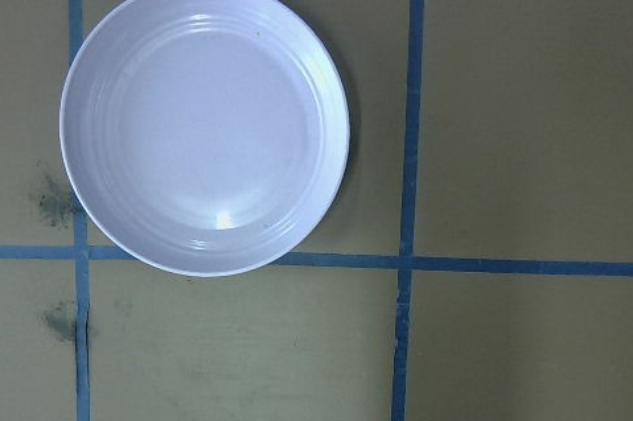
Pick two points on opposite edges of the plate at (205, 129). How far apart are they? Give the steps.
True size ~ 19.7 cm
Edge pixels: (60, 127), (348, 127)
Apparent size = 348 - 60 = 288 px
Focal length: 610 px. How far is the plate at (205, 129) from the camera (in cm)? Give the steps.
Depth = focal length * true size / apparent size = 610 * 19.7 / 288 = 41.7 cm
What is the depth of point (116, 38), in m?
0.41
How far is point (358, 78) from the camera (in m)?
0.43
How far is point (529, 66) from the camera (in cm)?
42.4
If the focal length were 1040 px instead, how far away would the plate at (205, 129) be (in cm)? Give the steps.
Depth = focal length * true size / apparent size = 1040 * 19.7 / 288 = 71.1 cm
